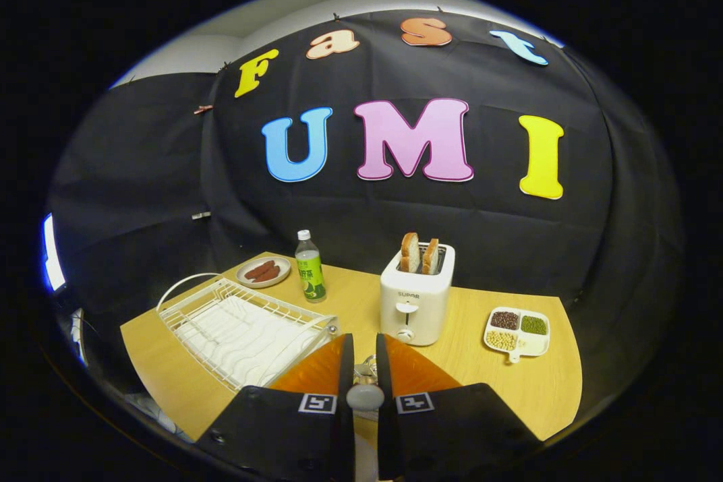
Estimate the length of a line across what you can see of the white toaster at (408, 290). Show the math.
Real size ≈ 11.6 cm
Endpoints: (380, 285), (447, 297)
Apparent size = √((447 − 380)² + (297 − 285)²) = 68 px
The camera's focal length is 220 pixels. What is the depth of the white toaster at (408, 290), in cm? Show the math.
Depth = focal length × real size / apparent size = 220 × 11.6 / 68 = 37.5 cm
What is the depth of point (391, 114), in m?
0.542
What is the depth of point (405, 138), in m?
0.563
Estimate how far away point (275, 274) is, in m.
0.679
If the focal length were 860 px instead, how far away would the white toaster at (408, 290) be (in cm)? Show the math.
Depth = focal length × real size / apparent size = 860 × 11.6 / 68 = 146.7 cm
